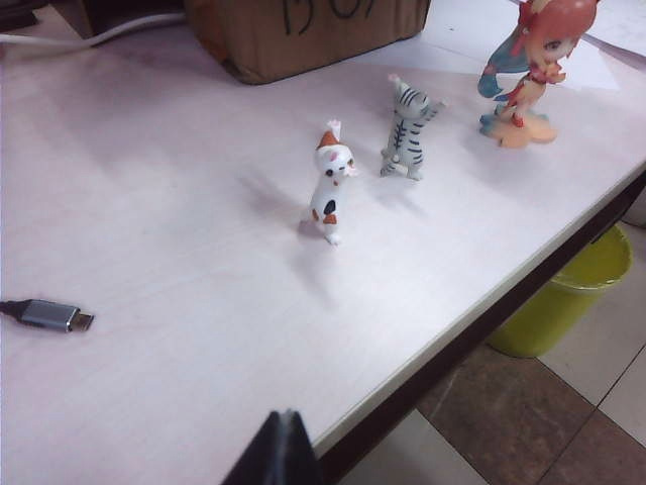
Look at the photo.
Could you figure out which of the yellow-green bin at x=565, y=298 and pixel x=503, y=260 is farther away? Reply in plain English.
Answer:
Between the yellow-green bin at x=565, y=298 and pixel x=503, y=260, the object deeper in the scene is the yellow-green bin at x=565, y=298.
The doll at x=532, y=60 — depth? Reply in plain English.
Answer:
Looking through the camera, the doll at x=532, y=60 is about 0.276m away.
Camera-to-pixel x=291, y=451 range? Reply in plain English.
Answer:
From the viewpoint of this photo, pixel x=291, y=451 is 0.084m away.
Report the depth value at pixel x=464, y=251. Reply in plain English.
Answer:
The camera sees pixel x=464, y=251 at a depth of 0.245m.
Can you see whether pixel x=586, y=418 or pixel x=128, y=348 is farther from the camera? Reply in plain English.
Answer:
Looking at pixel x=586, y=418 and pixel x=128, y=348, the one further back is pixel x=586, y=418.
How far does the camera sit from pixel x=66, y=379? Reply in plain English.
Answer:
In this image, the depth of pixel x=66, y=379 is roughly 0.187m.
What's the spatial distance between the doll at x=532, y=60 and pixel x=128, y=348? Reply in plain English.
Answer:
From the doll at x=532, y=60 to pixel x=128, y=348 it is 0.270m.
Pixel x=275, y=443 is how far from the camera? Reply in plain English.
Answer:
From the look of it, pixel x=275, y=443 is 0.088m from the camera.
